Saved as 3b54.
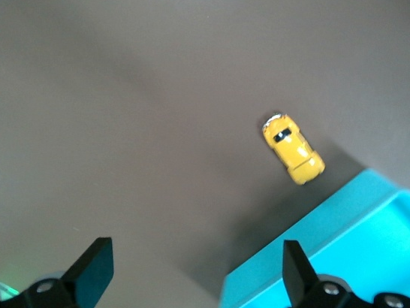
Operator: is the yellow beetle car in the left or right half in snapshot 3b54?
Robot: right
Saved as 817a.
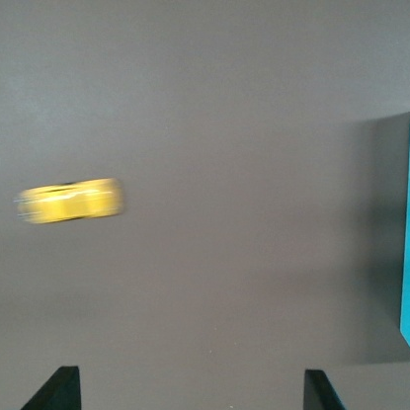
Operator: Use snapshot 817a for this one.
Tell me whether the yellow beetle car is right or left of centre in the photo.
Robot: left
